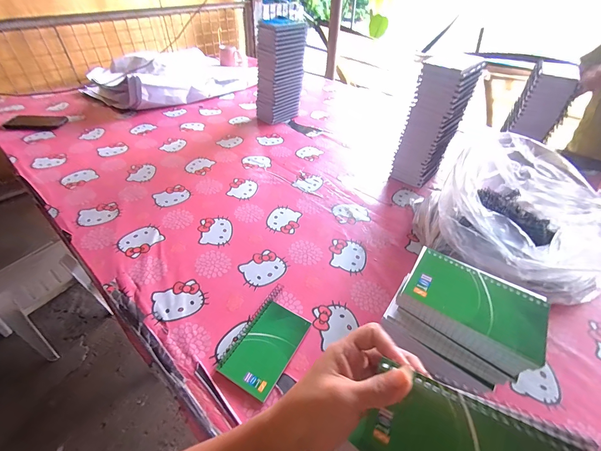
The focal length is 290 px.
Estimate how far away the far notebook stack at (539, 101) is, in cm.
79.4
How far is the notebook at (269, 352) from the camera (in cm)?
44.2
